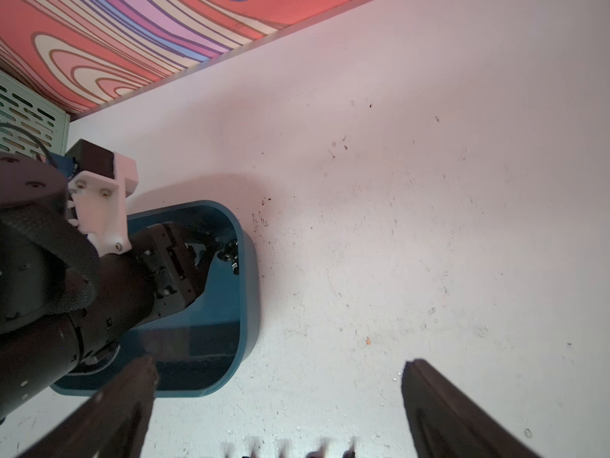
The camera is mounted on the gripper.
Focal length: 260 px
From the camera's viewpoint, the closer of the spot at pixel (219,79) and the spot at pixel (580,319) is the spot at pixel (580,319).
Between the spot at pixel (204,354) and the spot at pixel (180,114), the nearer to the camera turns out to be the spot at pixel (204,354).
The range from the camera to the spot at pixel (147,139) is 387 mm.
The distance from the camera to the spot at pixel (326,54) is 354 mm.
